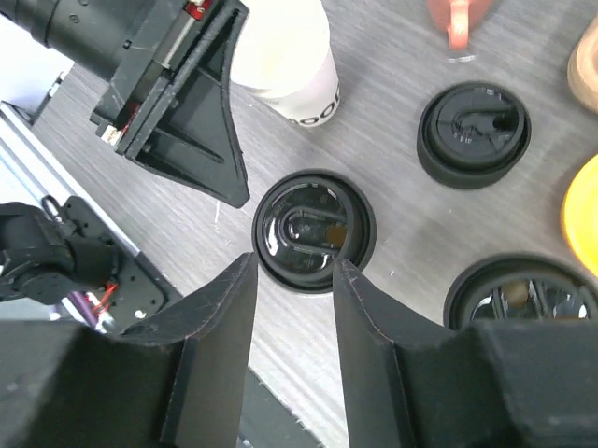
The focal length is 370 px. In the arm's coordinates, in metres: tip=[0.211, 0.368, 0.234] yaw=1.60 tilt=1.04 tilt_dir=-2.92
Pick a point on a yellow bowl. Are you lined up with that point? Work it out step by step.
Yellow bowl: pixel (580, 205)
Where the gripper would land if lowered straight down: (367, 272)
Gap right in the picture ≈ 0.167 m
Gap up in the picture ≈ 0.050 m
Picture right, in the arm's axes = (cos(yaw), sin(yaw)) = (cos(1.60), sin(1.60)) = (-0.029, 1.000)
Picture up, in the arm's axes = (-sin(yaw), cos(yaw)) = (-1.000, -0.029)
Move = gap right * picture right + gap up * picture up = 0.167 * (-0.029, 1.000) + 0.050 * (-1.000, -0.029) = (-0.055, 0.166) m
New position = tip + move = (0.211, 0.368) + (-0.055, 0.166) = (0.156, 0.534) m
Length of the move = sqrt((-0.055)^2 + 0.166^2) = 0.175 m
Lined up (within 0.02 m)? 0.175 >= 0.02, so no
